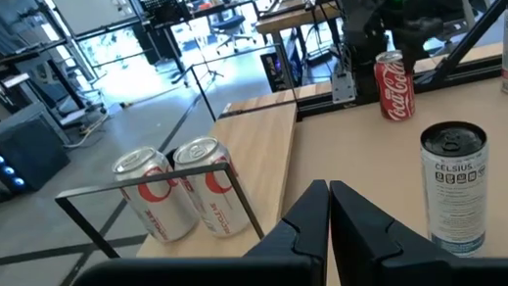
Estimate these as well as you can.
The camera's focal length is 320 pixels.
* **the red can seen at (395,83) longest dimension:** 0.13 metres
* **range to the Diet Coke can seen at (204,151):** 0.36 metres
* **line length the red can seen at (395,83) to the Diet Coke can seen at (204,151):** 0.37 metres
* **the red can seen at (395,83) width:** 0.06 metres
